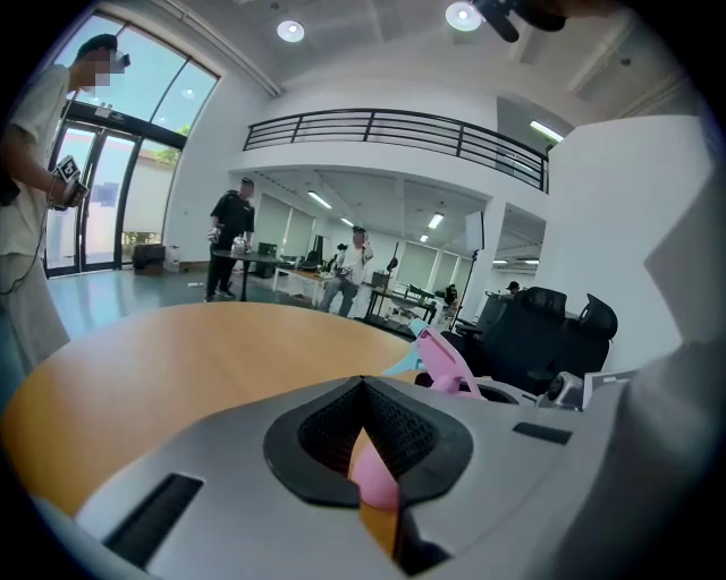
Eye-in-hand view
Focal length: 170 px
<question>Distance, the spot at 412,188 to the spot at 218,179 in meters? Answer in JSON.</question>
<answer>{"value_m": 4.42}</answer>
<question>How far is the spot at 423,245 away from the spot at 383,169 in meters? Answer in JSON.</question>
<answer>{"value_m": 3.82}</answer>
<question>Does the spot at 412,188 sit beyond the 5.9 metres mark from the camera? Answer in JSON.</question>
<answer>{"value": false}</answer>
<question>depth of the spot at 383,169
(in meters) Answer in JSON.</question>
<answer>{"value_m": 2.31}</answer>
